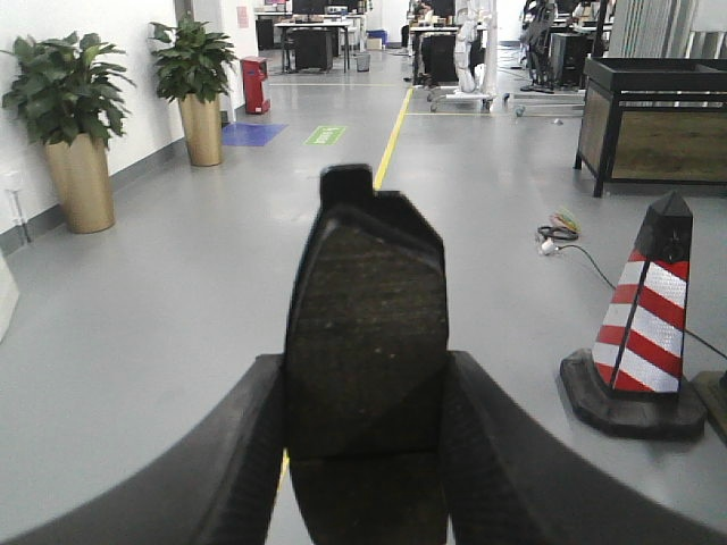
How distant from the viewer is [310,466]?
0.397ft

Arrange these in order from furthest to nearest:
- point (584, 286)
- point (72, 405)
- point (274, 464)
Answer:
point (584, 286) → point (72, 405) → point (274, 464)

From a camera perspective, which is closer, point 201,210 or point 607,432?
point 607,432

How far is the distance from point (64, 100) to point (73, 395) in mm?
1521

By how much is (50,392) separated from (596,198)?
9.852ft

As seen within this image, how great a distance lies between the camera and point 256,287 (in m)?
2.412

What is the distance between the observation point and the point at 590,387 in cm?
168.9

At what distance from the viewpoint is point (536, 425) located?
3.72 inches

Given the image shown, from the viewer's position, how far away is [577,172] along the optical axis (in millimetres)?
3893

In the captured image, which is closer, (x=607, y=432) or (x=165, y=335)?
(x=607, y=432)

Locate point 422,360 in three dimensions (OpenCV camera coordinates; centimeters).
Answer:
(1.2, 2.2, 11.4)

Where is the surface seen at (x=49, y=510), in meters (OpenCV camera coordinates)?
(-0.763, 0.625, 1.381)

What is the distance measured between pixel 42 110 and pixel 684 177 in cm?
342.6

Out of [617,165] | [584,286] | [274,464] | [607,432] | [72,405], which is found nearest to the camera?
[274,464]

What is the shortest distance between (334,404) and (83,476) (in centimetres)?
163.3

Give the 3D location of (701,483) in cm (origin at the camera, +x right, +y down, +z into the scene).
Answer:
(86.5, 58.3, 143.9)

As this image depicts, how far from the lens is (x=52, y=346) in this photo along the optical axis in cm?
203.0

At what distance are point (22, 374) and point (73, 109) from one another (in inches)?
55.13

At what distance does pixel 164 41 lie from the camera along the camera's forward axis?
3.881 m

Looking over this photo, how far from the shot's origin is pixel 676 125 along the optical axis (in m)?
3.181

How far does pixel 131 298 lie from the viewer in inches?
92.57

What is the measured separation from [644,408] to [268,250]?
5.819ft
